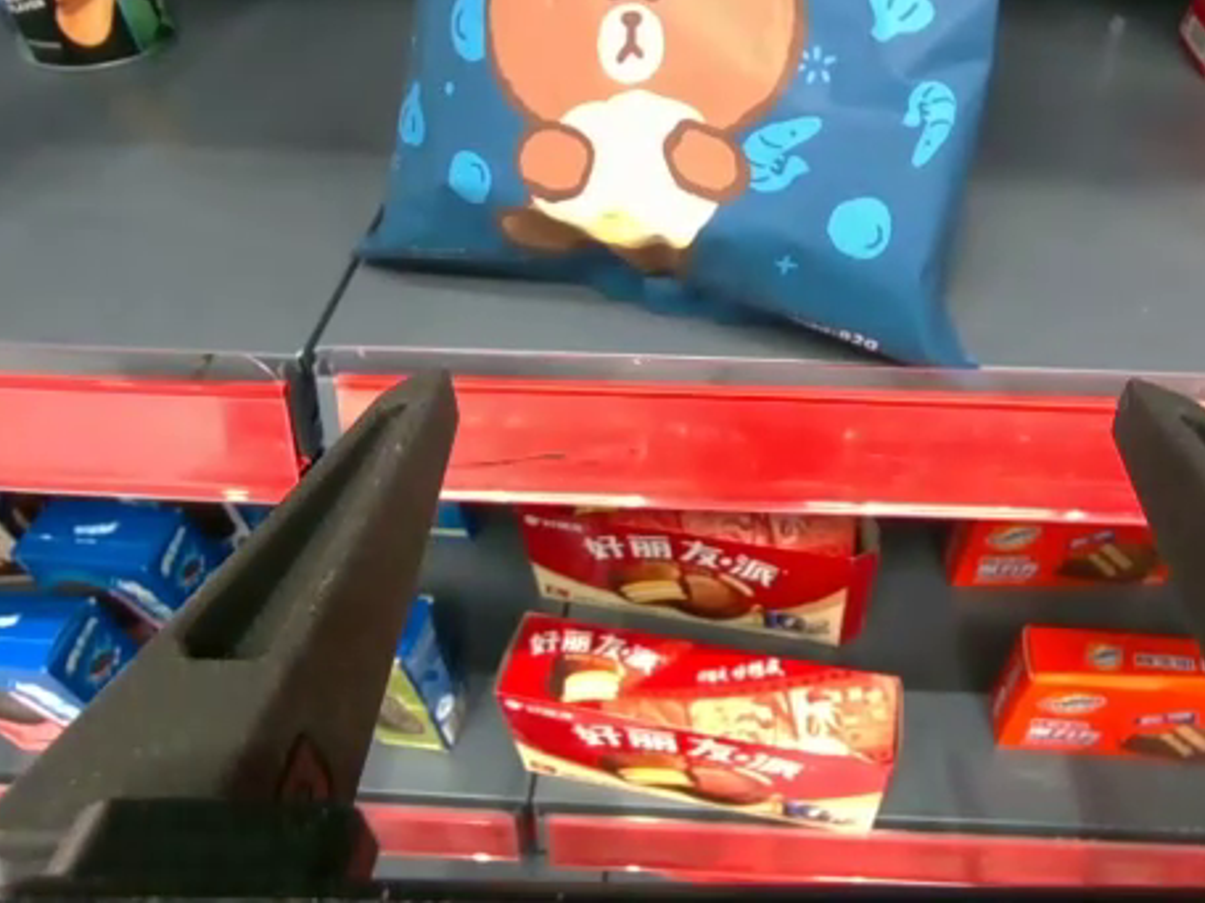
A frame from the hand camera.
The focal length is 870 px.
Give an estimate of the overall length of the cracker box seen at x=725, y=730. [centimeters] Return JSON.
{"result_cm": 22.7}
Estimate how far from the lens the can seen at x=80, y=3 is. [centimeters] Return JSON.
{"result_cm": 36.6}
